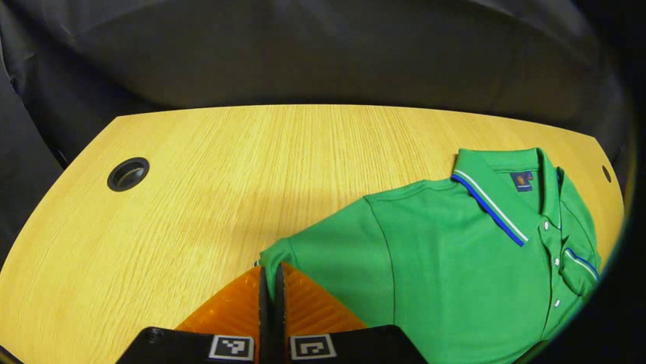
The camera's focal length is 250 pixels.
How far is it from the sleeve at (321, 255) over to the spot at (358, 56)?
22.9cm
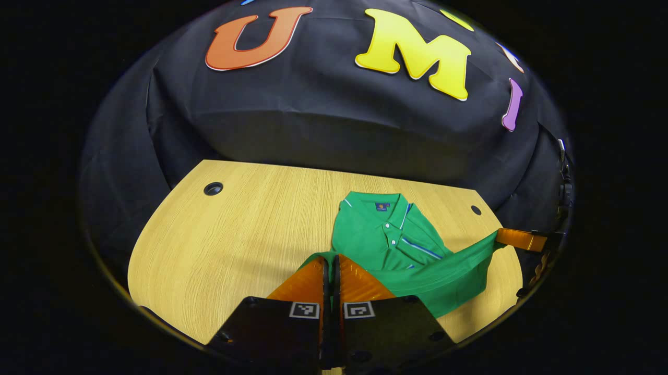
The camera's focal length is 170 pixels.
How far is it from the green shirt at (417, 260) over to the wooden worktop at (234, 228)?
33.3cm
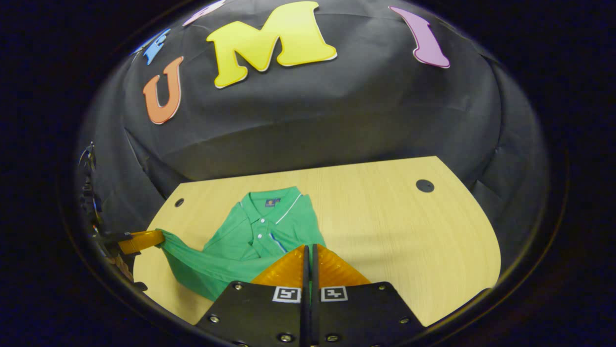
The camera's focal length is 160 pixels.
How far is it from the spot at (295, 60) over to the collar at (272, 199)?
42.3cm
